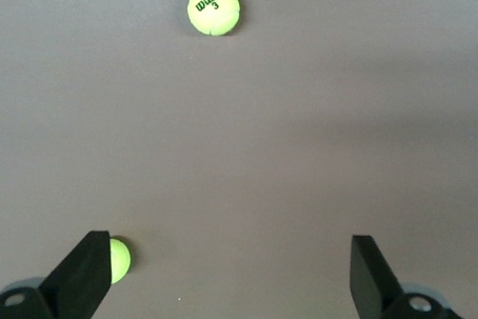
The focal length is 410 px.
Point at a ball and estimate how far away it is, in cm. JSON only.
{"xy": [213, 3], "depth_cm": 51.9}
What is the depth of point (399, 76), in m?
0.593
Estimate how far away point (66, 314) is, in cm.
11.9
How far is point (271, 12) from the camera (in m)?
0.580
